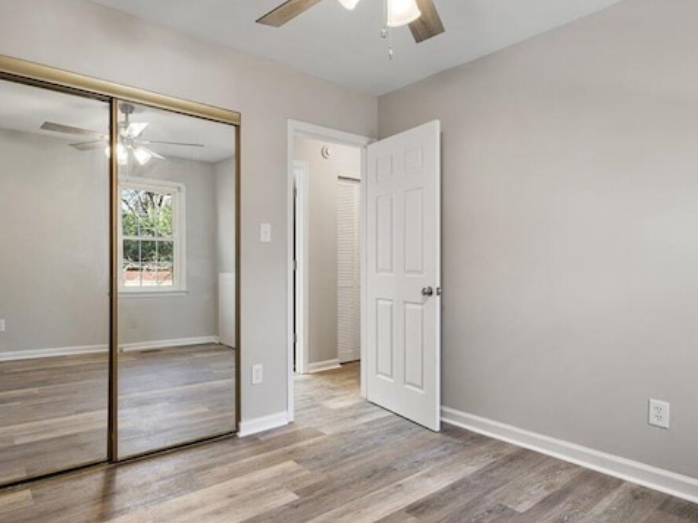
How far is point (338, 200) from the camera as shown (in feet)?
16.0

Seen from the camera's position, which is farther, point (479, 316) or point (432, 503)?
point (479, 316)

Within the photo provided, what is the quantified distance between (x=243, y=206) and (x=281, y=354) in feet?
3.49

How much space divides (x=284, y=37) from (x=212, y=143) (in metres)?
0.79

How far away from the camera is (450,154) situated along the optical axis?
3326mm

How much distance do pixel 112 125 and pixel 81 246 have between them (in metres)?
0.69

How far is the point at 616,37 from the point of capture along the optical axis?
2548mm

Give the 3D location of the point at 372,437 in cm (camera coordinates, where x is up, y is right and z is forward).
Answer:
(-113, 14, 297)

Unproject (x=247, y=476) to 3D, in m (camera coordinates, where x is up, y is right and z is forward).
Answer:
(-1.13, -0.54, 2.37)

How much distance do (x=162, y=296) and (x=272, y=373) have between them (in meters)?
0.93

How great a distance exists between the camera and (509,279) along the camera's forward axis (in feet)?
9.86

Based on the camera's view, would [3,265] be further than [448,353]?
No

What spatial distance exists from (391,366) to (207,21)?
8.58 feet

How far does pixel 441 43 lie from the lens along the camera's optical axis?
9.54 feet

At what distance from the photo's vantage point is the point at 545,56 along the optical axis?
282 centimetres

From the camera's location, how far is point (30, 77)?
215cm

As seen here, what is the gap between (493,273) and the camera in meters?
3.09

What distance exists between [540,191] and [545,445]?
4.99 feet

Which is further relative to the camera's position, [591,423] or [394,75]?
[394,75]

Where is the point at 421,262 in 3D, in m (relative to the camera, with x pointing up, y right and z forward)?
(-0.01, 0.49, 3.21)

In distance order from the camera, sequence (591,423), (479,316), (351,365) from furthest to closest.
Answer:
(351,365) > (479,316) > (591,423)

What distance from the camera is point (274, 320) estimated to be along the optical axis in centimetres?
313

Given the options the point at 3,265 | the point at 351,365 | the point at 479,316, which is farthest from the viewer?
the point at 351,365
